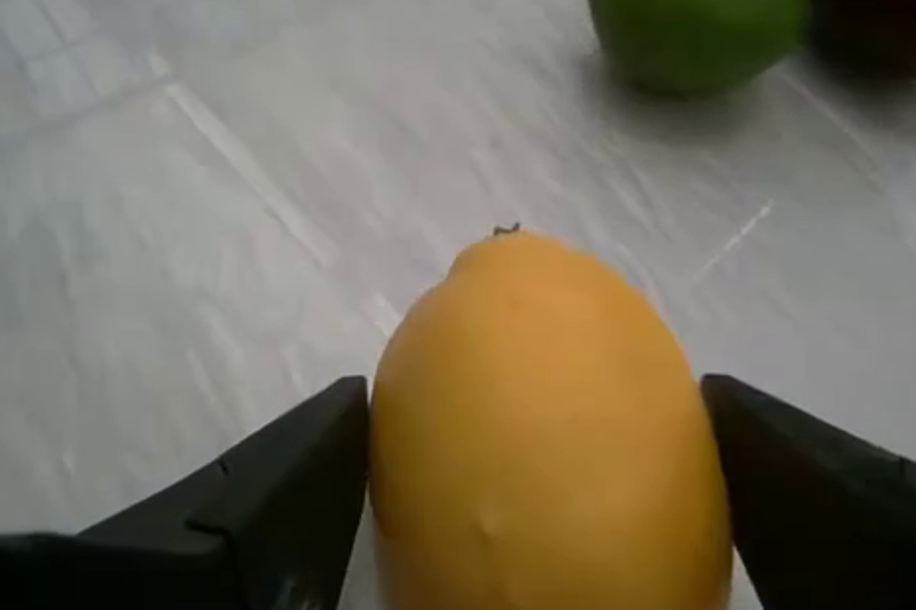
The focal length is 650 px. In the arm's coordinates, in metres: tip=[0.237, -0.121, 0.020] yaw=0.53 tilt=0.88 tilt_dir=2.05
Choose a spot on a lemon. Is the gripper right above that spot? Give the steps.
Lemon: at (549, 455)
Going straight down, the gripper lands at: (537, 409)
Error right in the image ~ -0.001 m
Error up in the image ~ -0.014 m
Image right, in the arm's axes = (cos(yaw), sin(yaw)) = (cos(0.53), sin(0.53)) = (0.863, 0.506)
Image up, in the arm's axes = (-sin(yaw), cos(yaw)) = (-0.506, 0.863)
Move = error right * image right + error up * image up = -0.001 * (0.863, 0.506) + (-0.014) * (-0.506, 0.863) = (0.006, -0.013) m
New position = tip + move = (0.237, -0.121) + (0.006, -0.013) = (0.243, -0.134) m
Length of the move = sqrt(0.006**2 + (-0.013)**2) = 0.014 m
Lined up (within 0.02 m)? 0.014 < 0.02, so yes
